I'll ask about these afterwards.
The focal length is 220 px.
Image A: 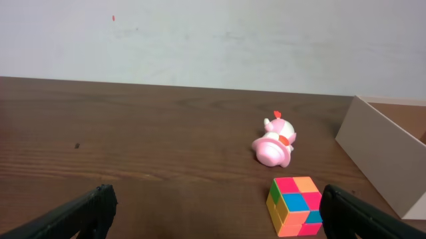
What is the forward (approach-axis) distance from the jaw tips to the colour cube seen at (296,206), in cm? Close to 10.1 centimetres.
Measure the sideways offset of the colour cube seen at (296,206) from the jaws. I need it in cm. Something like 9.1 centimetres to the right.
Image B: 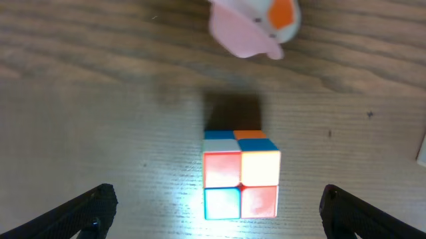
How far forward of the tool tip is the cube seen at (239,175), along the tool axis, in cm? 3.8 centimetres more.
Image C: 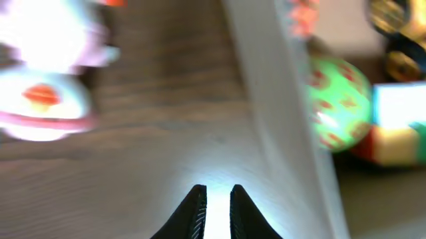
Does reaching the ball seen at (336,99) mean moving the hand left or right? Right for the ball seen at (336,99).
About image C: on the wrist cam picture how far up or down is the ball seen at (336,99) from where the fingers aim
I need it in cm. A correction of 3.0 centimetres up.
